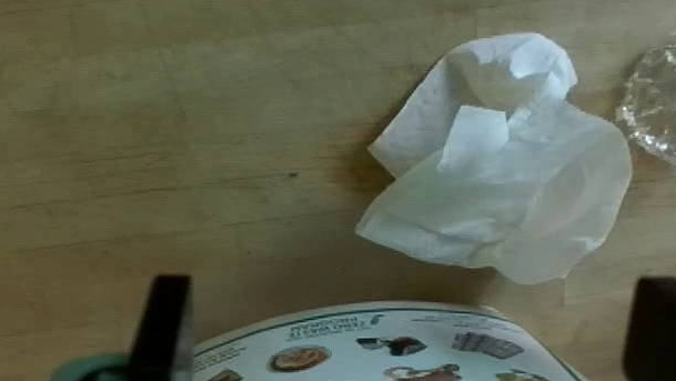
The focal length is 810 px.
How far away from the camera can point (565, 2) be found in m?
0.40

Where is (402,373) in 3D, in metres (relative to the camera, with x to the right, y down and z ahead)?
(0.023, 0.066, 0.296)

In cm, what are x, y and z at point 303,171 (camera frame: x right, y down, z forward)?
(-1.8, -0.9, 40.7)

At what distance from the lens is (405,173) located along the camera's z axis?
0.39 meters

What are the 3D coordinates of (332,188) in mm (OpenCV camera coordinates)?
(-4, -1, 411)

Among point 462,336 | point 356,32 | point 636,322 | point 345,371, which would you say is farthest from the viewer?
point 356,32

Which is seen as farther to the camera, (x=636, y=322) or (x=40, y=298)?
(x=40, y=298)

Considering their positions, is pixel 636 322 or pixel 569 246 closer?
pixel 636 322

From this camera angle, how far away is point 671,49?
0.40 meters

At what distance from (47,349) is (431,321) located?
8.11 inches

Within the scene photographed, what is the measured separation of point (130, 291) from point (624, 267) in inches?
10.20

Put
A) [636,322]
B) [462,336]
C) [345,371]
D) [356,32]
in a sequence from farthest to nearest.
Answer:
1. [356,32]
2. [462,336]
3. [345,371]
4. [636,322]

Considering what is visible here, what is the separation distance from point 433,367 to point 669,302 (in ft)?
0.53

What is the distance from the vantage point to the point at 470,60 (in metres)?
0.40

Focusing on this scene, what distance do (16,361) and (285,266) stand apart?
0.503 feet

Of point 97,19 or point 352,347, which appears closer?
point 352,347

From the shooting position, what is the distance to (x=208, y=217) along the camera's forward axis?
40.7cm

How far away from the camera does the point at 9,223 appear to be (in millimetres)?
395

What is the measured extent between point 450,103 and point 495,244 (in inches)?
2.91

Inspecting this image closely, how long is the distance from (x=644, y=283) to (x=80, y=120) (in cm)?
29.3

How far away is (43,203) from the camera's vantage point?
394mm

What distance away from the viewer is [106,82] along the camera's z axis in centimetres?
38.0

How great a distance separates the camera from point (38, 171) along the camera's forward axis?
38.9 cm
